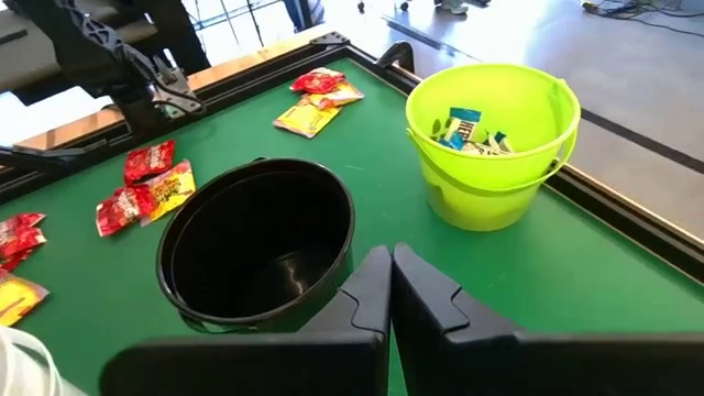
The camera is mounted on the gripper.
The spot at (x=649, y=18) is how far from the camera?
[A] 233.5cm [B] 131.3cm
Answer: [A]
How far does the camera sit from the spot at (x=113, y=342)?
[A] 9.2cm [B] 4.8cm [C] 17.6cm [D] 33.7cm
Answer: [D]
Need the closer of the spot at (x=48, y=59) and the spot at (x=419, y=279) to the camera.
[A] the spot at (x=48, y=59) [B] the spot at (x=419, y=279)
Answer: [B]
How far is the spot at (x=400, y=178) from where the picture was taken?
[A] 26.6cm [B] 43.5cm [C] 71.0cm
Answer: [B]
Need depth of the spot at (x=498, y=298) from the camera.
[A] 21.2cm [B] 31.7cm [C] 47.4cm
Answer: [B]
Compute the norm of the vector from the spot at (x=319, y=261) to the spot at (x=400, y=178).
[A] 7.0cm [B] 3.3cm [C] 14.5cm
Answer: [C]
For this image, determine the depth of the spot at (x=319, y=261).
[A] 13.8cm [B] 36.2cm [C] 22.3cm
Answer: [B]
